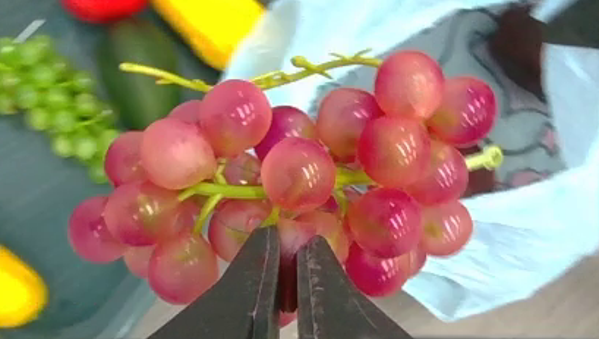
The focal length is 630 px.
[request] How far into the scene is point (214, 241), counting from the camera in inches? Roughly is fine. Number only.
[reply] 6
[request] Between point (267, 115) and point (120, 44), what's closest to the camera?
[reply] point (267, 115)
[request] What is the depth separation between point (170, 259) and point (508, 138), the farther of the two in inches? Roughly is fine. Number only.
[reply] 16
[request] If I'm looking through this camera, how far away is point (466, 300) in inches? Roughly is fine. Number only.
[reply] 15
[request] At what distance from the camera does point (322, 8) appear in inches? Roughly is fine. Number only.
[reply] 14
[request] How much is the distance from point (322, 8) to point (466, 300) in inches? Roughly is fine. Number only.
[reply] 8
